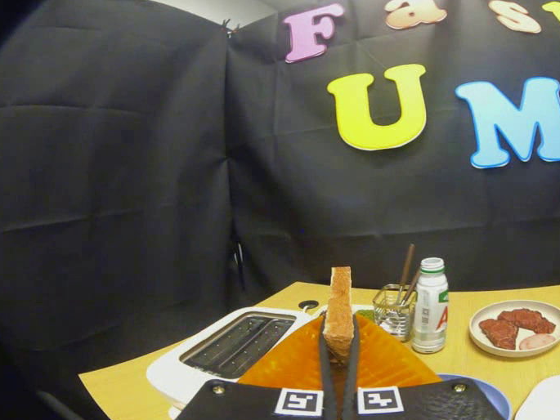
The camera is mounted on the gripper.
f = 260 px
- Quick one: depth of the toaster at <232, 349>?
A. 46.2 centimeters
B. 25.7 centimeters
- B
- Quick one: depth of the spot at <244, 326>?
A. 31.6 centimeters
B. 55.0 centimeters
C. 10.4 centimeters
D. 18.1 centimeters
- A
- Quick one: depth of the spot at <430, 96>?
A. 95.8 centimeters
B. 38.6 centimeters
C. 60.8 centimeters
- C
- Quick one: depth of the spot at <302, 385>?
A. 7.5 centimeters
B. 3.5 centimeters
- A
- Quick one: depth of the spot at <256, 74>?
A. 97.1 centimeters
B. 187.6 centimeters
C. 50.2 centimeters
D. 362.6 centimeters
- A
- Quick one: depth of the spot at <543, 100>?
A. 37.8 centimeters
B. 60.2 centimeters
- A
